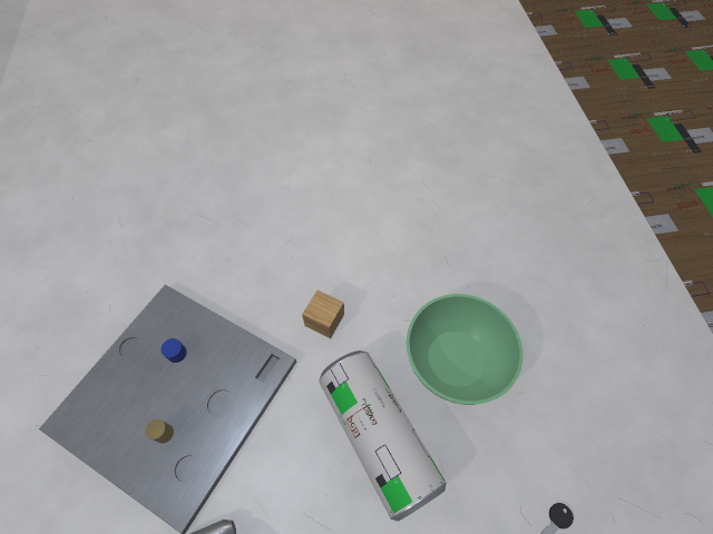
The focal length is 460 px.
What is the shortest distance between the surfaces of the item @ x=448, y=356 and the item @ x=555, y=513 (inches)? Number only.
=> 3.9
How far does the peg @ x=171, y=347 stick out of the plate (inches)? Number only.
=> 0.6
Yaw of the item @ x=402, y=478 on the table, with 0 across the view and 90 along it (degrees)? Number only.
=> 61
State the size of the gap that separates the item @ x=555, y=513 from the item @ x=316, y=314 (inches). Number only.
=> 9.7
